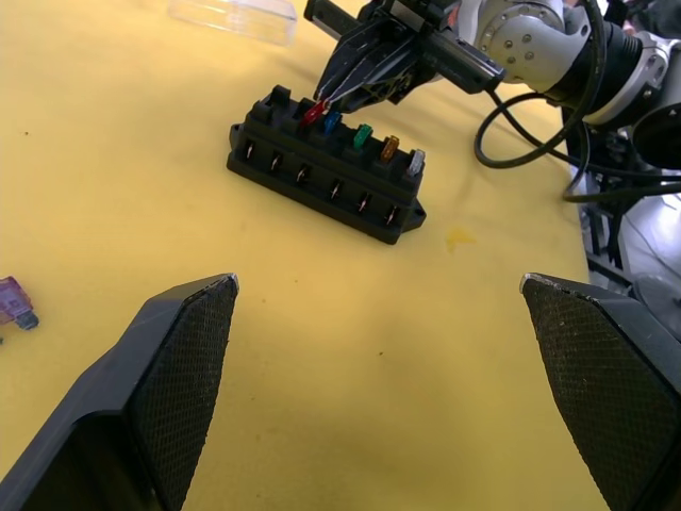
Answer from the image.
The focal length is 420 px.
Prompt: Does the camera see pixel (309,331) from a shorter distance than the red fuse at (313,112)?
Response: yes

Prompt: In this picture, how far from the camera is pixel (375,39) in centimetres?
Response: 22.0cm

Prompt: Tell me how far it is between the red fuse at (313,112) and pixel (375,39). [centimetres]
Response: 5.5cm

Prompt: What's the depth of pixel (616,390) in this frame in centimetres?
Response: 6.8cm

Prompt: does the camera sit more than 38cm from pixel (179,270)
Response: no

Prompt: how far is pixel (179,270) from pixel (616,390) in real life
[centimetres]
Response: 15.4cm

